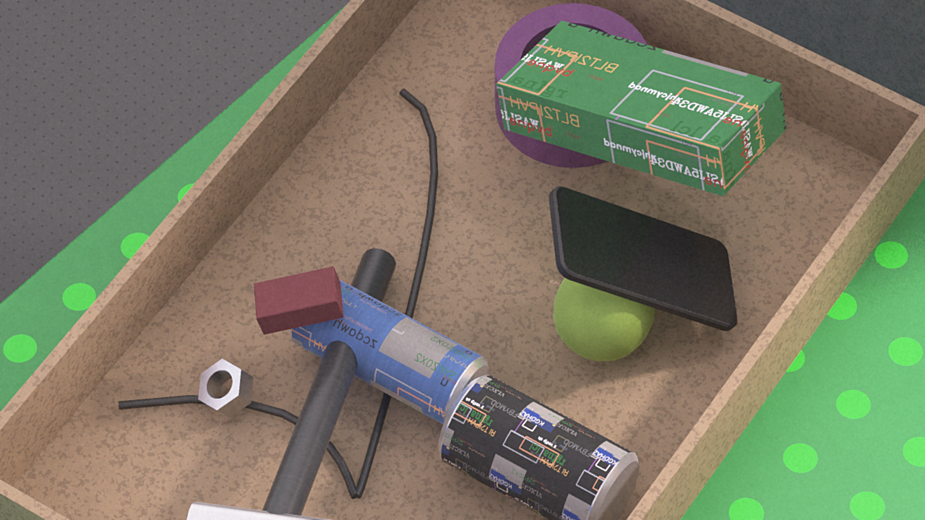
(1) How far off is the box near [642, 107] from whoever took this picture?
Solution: Around 2.52 meters.
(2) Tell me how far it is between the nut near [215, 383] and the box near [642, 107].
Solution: Approximately 0.35 meters.
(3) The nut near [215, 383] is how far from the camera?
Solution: About 2.52 meters.
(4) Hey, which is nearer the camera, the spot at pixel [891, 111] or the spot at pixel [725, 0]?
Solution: Going with the spot at pixel [891, 111].
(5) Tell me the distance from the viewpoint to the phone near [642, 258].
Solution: Its depth is about 2.51 meters.
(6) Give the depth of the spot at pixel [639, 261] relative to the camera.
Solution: About 2.50 meters from the camera.
